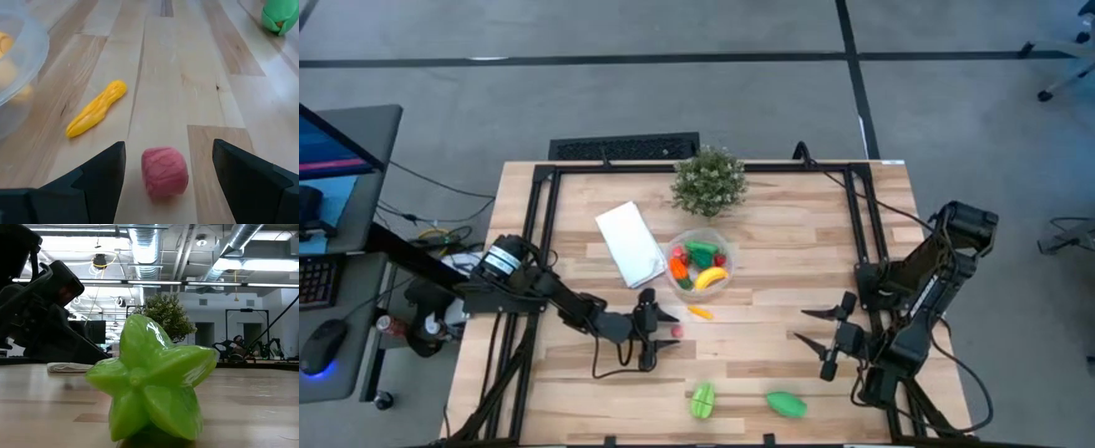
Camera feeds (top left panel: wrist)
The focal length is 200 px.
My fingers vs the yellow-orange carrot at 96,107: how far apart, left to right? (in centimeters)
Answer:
left 5.1 cm
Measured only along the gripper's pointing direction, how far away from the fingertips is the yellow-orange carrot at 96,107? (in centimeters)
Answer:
5.1 cm
